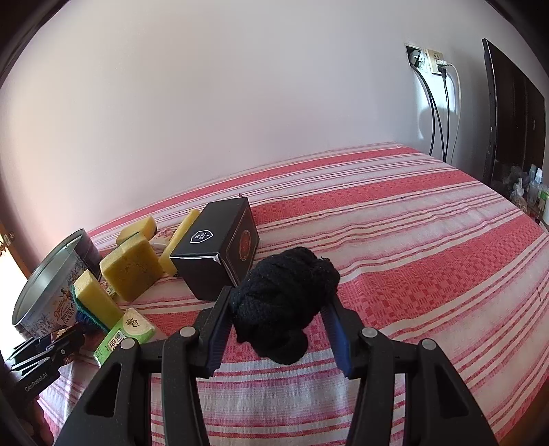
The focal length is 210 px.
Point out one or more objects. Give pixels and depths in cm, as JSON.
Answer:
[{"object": "black sock ball", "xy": [284, 302], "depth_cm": 8.8}]

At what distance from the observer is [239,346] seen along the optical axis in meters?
0.147

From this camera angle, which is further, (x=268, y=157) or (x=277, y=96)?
(x=268, y=157)

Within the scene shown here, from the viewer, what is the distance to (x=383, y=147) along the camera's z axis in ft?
1.476

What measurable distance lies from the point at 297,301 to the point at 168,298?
178 mm

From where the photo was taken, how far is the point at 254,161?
20.20 inches

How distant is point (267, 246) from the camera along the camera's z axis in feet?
0.802

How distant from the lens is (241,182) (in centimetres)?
43.2

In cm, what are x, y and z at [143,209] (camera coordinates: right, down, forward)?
(-35.0, -7.1, 47.8)

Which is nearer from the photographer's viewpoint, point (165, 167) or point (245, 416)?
point (245, 416)

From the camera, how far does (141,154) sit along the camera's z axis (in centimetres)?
44.0

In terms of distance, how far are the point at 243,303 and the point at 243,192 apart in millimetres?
311

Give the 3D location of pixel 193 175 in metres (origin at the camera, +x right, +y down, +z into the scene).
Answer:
(-0.217, -0.155, 0.505)

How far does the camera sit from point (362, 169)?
359 mm

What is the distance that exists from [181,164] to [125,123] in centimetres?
20.4

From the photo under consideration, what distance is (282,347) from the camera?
85 millimetres

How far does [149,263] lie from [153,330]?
10.7 cm

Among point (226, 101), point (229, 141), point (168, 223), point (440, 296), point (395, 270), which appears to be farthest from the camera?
point (229, 141)
